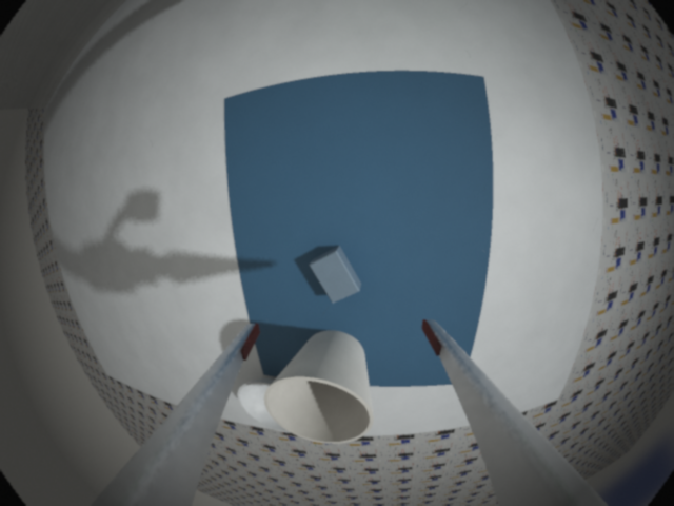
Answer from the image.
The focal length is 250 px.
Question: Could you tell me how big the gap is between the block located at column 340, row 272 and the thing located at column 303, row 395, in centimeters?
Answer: 3.6

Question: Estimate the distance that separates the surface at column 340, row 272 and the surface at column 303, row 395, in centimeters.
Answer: 13.0

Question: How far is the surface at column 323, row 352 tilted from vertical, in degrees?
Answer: 9

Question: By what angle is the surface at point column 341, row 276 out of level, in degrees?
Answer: 1

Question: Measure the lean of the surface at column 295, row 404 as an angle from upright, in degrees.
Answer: 10

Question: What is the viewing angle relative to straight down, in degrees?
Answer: 19

